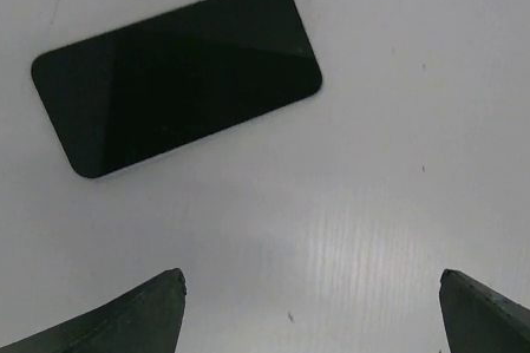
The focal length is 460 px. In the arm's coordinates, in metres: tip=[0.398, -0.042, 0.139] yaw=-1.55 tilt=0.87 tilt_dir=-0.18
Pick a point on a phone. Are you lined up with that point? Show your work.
Phone: at (131, 92)
Spot straight below the gripper: (265, 247)
Gap right in the image: about -0.073 m
Gap up in the image: about 0.086 m
Image right, in the arm's axes = (cos(yaw), sin(yaw)) = (cos(-1.55), sin(-1.55)) = (0.021, -1.000)
Image up, in the arm's axes = (-sin(yaw), cos(yaw)) = (1.000, 0.021)
Move = gap right * image right + gap up * image up = -0.073 * (0.021, -1.000) + 0.086 * (1.000, 0.021) = (0.084, 0.075) m
Goal = tip + move = (0.398, -0.042) + (0.084, 0.075) = (0.482, 0.033) m
Distance to move = sqrt(0.084^2 + 0.075^2) = 0.113 m
Lined up (within 0.02 m)? 0.113 >= 0.02, so no
